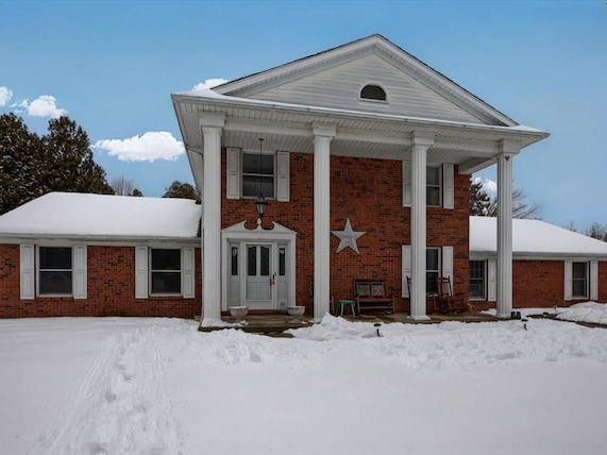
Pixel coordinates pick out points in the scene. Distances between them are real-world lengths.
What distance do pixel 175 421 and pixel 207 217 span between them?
6388 millimetres

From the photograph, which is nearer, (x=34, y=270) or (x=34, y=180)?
(x=34, y=270)

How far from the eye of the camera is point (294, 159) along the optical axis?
12.8 meters

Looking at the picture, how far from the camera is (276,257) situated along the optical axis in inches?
492

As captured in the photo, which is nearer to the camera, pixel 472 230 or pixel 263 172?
pixel 263 172

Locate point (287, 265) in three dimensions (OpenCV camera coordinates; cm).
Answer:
(-48, 115, 1257)

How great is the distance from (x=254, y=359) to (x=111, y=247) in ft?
27.4

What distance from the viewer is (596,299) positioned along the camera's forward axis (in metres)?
16.6

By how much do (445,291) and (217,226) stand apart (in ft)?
25.6

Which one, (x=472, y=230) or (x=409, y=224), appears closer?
(x=409, y=224)

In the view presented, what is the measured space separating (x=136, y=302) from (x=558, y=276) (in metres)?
15.7

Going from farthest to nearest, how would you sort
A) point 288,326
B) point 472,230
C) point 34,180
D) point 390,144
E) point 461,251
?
point 34,180
point 472,230
point 461,251
point 390,144
point 288,326

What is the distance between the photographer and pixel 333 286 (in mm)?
12822

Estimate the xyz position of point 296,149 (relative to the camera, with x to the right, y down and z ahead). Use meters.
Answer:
(-0.22, -2.37, 12.53)

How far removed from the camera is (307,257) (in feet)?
41.7

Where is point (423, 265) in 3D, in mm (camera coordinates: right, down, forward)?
(3394, 1065, 11642)

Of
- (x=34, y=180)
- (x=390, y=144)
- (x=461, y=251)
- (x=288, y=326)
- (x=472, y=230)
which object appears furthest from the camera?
(x=34, y=180)

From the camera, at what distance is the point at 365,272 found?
43.0 feet

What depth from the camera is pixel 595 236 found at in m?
45.1

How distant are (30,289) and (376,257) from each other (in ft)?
35.0

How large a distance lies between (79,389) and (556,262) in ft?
55.8

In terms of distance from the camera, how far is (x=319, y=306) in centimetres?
1068

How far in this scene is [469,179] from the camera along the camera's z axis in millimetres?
14454
